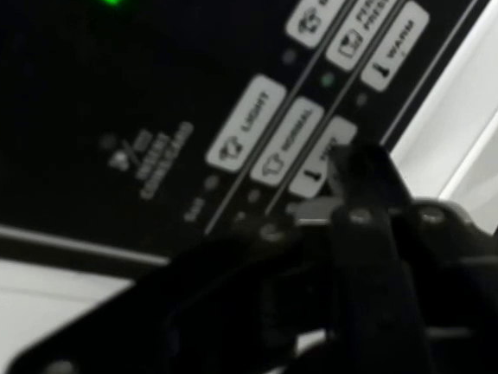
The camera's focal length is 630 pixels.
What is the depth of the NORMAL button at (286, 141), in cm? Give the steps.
Real span: about 2.4 cm
Endpoints: (261, 183), (312, 101)
Apparent span = sqrt((312 - 261)^2 + (183 - 101)^2) = 97 px
Depth = focal length * real span / apparent span = 630 * 2.4 / 97 = 15.6 cm
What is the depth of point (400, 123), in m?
0.18
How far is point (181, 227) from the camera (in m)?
0.15
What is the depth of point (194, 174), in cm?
14.6
